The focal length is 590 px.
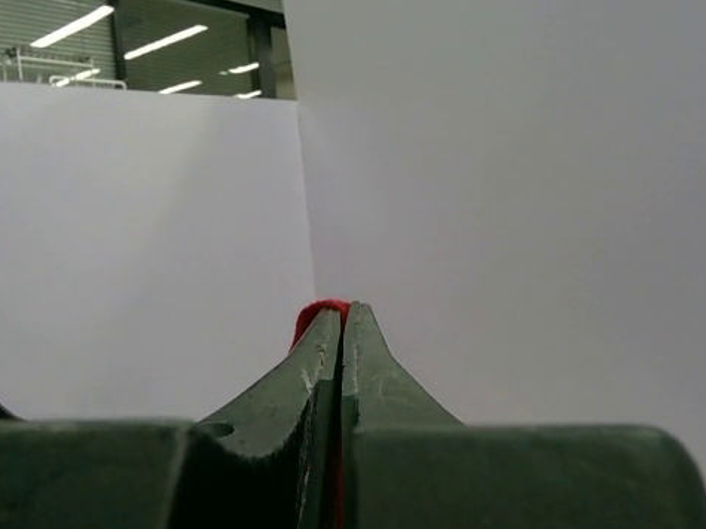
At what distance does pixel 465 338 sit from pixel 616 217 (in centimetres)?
32.9

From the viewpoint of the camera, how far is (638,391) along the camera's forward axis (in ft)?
2.720

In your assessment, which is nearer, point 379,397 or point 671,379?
point 379,397

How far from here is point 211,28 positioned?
11.203 ft

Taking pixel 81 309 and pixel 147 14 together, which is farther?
pixel 147 14

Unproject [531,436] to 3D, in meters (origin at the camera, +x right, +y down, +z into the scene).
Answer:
(0.010, 0.010, 0.034)

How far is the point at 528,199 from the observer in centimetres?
88.8

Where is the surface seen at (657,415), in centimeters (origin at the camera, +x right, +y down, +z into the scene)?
(42.9, 21.2, 81.8)

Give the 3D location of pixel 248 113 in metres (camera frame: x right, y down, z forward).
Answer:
(-0.197, -0.287, 1.110)

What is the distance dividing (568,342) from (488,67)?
440 millimetres

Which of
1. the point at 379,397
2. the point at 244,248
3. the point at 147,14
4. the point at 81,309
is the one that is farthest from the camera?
the point at 147,14

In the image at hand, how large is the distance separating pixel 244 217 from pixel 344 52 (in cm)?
36.1

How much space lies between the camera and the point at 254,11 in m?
3.523

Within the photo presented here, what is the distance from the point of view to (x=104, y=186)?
917mm

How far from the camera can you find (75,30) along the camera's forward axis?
2797mm

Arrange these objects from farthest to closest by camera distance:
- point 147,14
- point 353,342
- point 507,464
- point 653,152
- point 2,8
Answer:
1. point 147,14
2. point 2,8
3. point 653,152
4. point 353,342
5. point 507,464

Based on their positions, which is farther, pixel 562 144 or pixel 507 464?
pixel 562 144

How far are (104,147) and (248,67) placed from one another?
2.907m

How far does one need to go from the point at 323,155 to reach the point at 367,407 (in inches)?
43.63

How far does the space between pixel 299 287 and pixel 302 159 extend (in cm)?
26.4

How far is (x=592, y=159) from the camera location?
0.814m

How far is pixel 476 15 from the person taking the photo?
892mm

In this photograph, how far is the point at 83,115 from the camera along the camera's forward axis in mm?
891
